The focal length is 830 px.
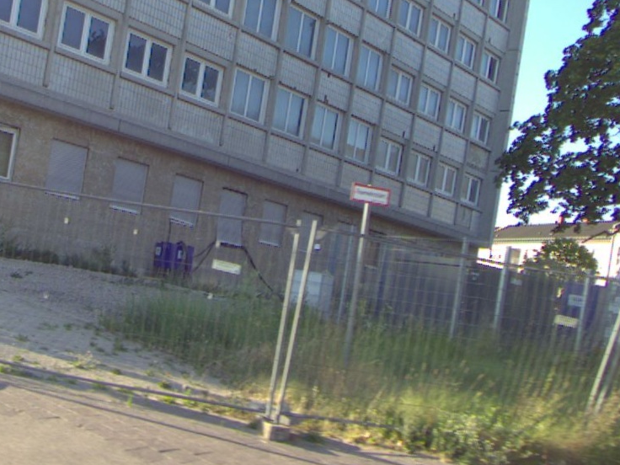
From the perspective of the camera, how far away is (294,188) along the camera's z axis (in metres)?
28.9

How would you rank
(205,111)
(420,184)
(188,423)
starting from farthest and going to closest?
1. (420,184)
2. (205,111)
3. (188,423)

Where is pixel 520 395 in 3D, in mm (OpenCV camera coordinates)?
(2494, 1938, 10834)

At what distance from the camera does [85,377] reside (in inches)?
355

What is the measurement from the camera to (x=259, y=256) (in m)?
28.5

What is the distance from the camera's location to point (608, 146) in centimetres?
2931

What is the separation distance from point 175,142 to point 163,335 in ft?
44.1

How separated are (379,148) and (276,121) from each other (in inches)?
187

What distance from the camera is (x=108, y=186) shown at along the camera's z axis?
23.0m

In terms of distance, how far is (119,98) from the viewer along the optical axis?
75.9 feet

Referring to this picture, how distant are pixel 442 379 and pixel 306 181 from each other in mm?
19435

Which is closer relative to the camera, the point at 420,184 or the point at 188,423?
the point at 188,423

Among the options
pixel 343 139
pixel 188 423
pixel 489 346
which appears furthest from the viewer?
pixel 343 139

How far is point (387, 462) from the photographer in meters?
7.77

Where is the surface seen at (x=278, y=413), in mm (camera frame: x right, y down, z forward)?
(-317, 1687, 8087)

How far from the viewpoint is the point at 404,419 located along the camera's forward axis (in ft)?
28.0

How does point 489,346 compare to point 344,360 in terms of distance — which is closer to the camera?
point 344,360

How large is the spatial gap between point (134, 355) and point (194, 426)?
11.7ft

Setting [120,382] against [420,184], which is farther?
[420,184]

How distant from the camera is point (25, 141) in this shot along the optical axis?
2073 centimetres

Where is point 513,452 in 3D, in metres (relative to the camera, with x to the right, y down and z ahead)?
(1.94, 2.09, 8.65)

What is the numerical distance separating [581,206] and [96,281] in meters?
15.1

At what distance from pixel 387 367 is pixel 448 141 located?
1099 inches
